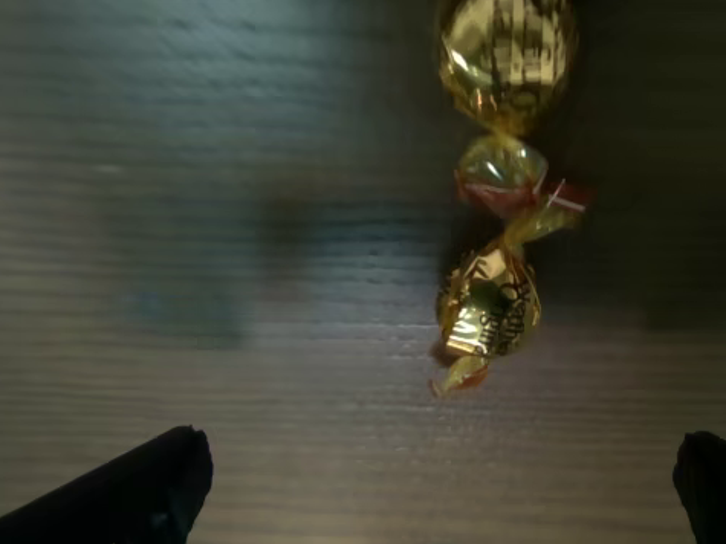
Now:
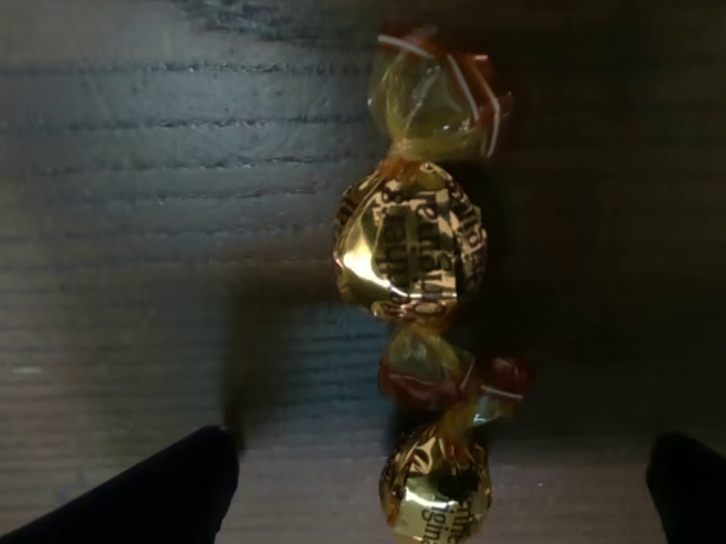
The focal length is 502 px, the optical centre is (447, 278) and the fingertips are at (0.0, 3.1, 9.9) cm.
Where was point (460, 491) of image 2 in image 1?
[515, 300]
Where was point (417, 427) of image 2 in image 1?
[478, 245]
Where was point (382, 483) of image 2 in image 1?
[440, 300]
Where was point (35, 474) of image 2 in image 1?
[105, 280]
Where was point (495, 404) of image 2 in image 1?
[559, 215]
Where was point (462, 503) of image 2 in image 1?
[517, 310]
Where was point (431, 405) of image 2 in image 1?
[501, 213]
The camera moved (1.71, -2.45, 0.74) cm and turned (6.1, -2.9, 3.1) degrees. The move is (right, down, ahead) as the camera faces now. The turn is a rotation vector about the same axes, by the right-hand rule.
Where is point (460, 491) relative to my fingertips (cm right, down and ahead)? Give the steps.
Same point in image 1: (515, 300)
Lens distortion: small
Without the rotation = (515, 300) rotated by (-6.1, 2.9, -3.1) degrees = (544, 350)
Parallax in y = 350 - 491 = -141 px
Pixels from centre = 350 - 278 = 72 px
Depth = (focal length * move down - pixels from centre * move ahead) / parallax = (502 * (-2.45) - 72 * 0.74) / (-141) = (-1229.9 - 53.28) / (-141) = -1283.18 / (-141) = 9.1 cm
Right of the camera = (x - centre x) * depth / focal length = (460 - 447) * 9.1 / 502 = 0.2 cm
Down from the camera = (y - centre y) * depth / focal length = (491 - 278) * 9.1 / 502 = 3.9 cm
Offset = (right, down, depth) - fingertips = (0.2, 3.9, 9.1) - (0.0, 3.1, 9.9) = (0.2, 0.8, -0.8) cm
Is that point where the fingertips would close? yes
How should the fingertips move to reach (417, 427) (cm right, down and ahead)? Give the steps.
Same point in image 1: (478, 245)
Lens distortion: small
Without the rotation = (478, 245) rotated by (-6.1, 2.9, -3.1) degrees = (503, 296)
Parallax in y = 296 - 427 = -131 px
Pixels from centre = 296 - 278 = 18 px
Depth = (focal length * move down - pixels from centre * move ahead) / parallax = (502 * (-2.45) - 18 * 0.74) / (-131) = (-1229.9 - 13.32) / (-131) = -1243.22 / (-131) = 9.5 cm
Right of the camera = (x - centre x) * depth / focal length = (417 - 447) * 9.5 / 502 = -0.6 cm
Down from the camera = (y - centre y) * depth / focal length = (427 - 278) * 9.5 / 502 = 2.8 cm
Offset = (right, down, depth) - fingertips = (-0.6, 2.8, 9.5) - (0.0, 3.1, 9.9) = (-0.6, -0.3, -0.4) cm
Is that point where the fingertips would close? yes
